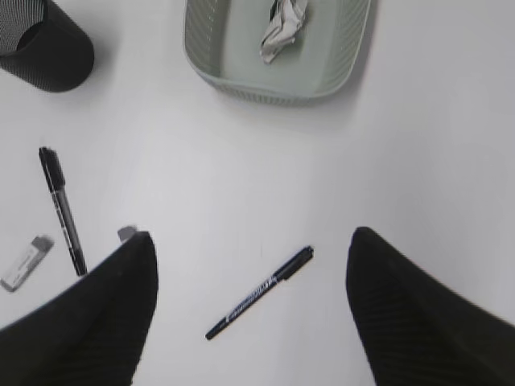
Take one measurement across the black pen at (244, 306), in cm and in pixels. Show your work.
True size ≈ 13.8 cm
Edges: (206, 338), (312, 249)
Size in the image = √((312 − 206)² + (338 − 249)²) = 138 px
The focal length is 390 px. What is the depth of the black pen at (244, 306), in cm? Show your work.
Distance = focal length × true size ÷ size in the image = 390 × 13.8 ÷ 138 = 39.0 cm
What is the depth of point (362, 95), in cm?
41.7
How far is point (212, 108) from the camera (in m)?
0.414
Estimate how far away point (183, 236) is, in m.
0.408
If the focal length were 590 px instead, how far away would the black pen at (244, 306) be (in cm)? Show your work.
Distance = focal length × true size ÷ size in the image = 590 × 13.8 ÷ 138 = 59.0 cm
